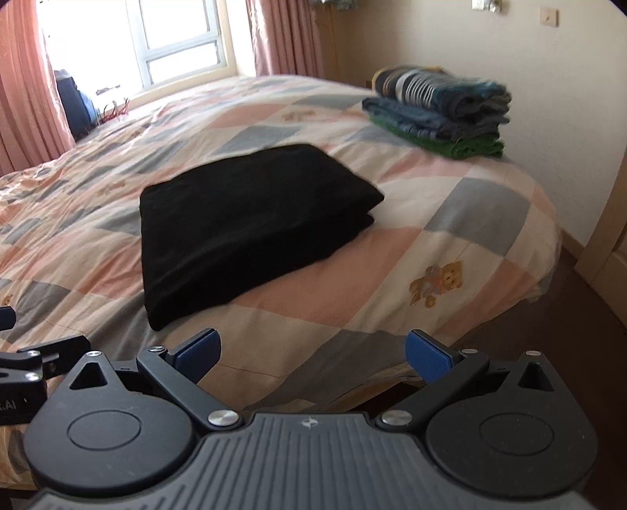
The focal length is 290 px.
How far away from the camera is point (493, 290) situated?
336mm

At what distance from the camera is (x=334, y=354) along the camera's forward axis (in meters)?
0.287

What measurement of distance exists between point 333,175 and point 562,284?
119.8 centimetres

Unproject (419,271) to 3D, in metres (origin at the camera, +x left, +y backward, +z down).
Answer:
(-0.116, -0.302, 0.007)

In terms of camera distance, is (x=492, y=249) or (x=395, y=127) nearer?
(x=492, y=249)

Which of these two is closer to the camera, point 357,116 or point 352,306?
point 352,306

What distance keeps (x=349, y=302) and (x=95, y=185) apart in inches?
29.23

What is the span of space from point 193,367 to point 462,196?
1.219 feet

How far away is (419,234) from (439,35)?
5.401 ft

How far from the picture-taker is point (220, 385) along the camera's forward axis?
0.259 m

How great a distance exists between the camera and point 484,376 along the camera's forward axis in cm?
7.6

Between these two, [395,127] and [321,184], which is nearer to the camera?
[321,184]

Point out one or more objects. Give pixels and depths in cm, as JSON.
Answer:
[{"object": "black garment", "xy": [251, 232], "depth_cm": 28.5}, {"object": "patchwork quilt", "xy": [451, 235], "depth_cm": 31.6}]

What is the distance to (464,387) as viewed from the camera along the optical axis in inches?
2.67

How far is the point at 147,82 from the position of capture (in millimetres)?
2057

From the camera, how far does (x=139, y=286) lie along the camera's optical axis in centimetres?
31.0

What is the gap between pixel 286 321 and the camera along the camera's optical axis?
277mm

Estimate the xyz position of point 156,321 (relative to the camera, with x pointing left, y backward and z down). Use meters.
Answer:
(0.157, -0.258, 0.056)
